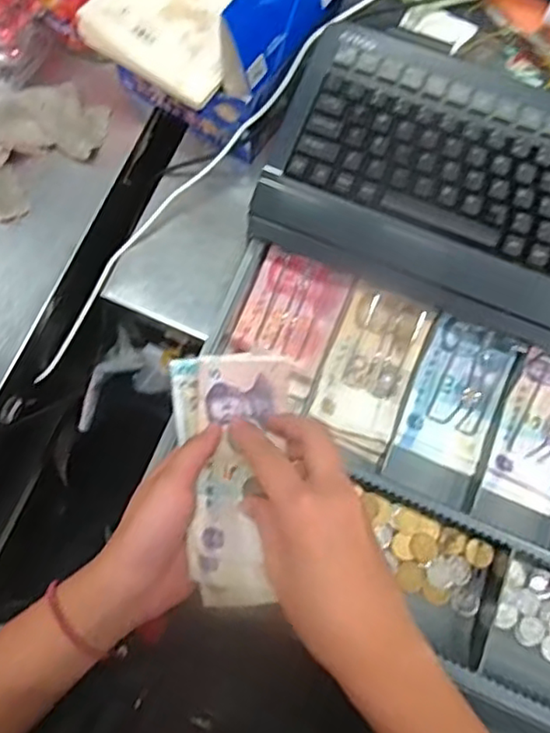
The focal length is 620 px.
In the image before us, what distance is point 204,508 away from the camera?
421 millimetres

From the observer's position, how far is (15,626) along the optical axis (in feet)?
1.256

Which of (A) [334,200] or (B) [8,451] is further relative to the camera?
(B) [8,451]

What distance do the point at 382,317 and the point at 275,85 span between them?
22.6 centimetres

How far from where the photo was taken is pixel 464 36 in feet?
1.662

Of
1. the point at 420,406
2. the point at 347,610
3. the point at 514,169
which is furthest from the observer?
the point at 420,406

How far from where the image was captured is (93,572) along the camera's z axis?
0.385 m

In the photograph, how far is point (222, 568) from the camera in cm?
41.3

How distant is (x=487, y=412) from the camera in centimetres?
53.7

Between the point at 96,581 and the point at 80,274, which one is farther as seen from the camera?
the point at 80,274

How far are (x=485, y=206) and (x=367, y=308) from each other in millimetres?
121

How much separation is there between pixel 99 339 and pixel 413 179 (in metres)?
0.455

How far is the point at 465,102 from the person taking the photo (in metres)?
0.478

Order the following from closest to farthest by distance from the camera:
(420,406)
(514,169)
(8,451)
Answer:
(514,169), (420,406), (8,451)

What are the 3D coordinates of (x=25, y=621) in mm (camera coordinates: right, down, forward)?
(-148, 147, 382)

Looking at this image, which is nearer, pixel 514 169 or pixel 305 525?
pixel 305 525

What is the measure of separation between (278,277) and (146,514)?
0.238 metres

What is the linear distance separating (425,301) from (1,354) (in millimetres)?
380

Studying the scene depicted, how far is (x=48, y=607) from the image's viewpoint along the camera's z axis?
1.255ft

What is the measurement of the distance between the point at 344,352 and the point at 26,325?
295 mm

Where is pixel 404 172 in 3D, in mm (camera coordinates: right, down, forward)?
(99, -152, 473)

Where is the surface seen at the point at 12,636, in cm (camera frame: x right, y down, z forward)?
(-15.3, 15.4, 37.7)

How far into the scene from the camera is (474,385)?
0.536 meters
